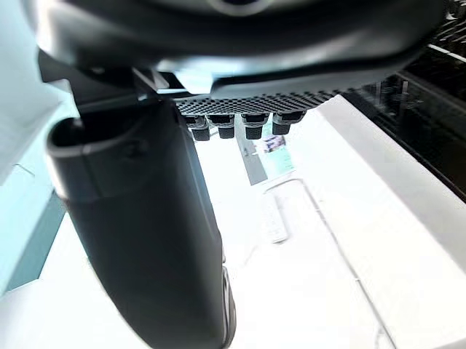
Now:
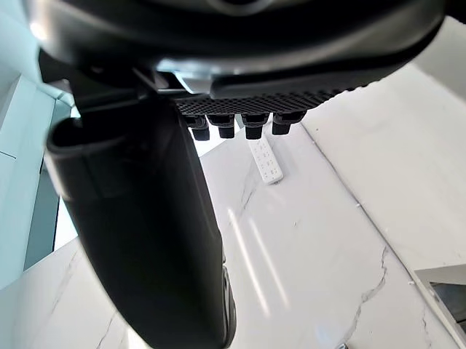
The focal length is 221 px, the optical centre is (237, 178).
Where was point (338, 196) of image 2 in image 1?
[337, 266]
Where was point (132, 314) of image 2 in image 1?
on the gripper
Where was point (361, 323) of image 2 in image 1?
out of view
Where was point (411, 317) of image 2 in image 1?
out of view
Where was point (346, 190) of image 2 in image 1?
[345, 260]
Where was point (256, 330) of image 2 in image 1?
out of view
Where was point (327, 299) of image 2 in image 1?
out of view
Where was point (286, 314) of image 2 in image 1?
out of view
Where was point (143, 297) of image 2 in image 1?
on the gripper
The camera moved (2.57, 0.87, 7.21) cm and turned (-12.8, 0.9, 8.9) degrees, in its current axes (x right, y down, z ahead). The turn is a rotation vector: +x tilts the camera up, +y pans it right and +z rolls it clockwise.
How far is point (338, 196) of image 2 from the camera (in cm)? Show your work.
In image 1: (337, 266)
Lens distortion: small
Without the rotation = (337, 266) rotated by (12.8, -0.9, -8.9) degrees = (336, 198)
Shift in x = 336 − 338 = -2 px, too small to triangulate
Depth by eye ≈ 65.6 cm
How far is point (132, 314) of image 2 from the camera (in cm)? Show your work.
In image 1: it moves with the camera, so can't triangulate
Depth by eye ≈ 5.9 cm
